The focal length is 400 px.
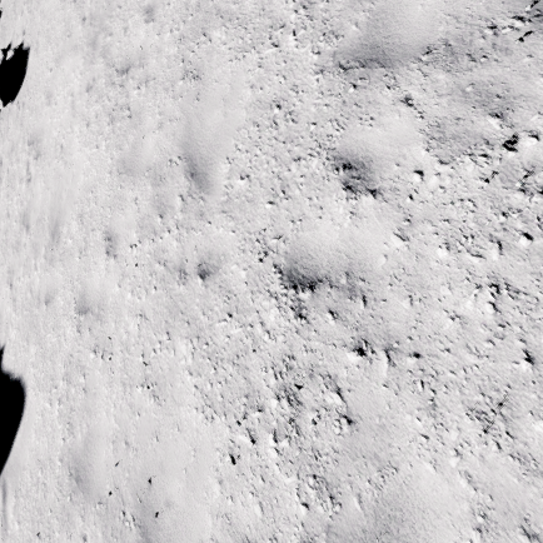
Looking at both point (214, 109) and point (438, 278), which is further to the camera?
point (214, 109)

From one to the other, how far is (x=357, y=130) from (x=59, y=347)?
568 centimetres

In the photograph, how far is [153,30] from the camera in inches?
263

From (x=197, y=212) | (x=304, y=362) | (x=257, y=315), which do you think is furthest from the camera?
(x=197, y=212)

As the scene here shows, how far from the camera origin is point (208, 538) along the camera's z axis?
391cm

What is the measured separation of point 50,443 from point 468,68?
276 inches

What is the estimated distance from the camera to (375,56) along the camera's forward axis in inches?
139

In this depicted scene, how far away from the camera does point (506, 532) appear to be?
2.40 metres

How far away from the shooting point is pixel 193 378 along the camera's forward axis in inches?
174

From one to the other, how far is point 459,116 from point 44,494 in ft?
22.8

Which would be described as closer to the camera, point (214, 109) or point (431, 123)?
point (431, 123)

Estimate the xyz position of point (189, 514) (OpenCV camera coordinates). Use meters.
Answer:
(-0.73, 2.25, 4.12)

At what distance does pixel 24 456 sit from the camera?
22.4 ft

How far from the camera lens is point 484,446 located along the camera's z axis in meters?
2.53

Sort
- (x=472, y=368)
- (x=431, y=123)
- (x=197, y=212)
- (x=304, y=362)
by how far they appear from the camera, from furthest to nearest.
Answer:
(x=197, y=212) → (x=304, y=362) → (x=431, y=123) → (x=472, y=368)

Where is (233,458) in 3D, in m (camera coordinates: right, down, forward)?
(-0.31, 1.64, 3.82)

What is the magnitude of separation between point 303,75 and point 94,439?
508 cm

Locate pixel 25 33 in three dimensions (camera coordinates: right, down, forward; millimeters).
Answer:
(-7693, -7588, 12822)

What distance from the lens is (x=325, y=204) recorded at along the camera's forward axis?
3.62 metres

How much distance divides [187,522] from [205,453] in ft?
2.09

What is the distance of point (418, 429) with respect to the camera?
2.80 m

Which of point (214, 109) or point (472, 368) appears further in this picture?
point (214, 109)

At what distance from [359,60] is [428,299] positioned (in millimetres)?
2405
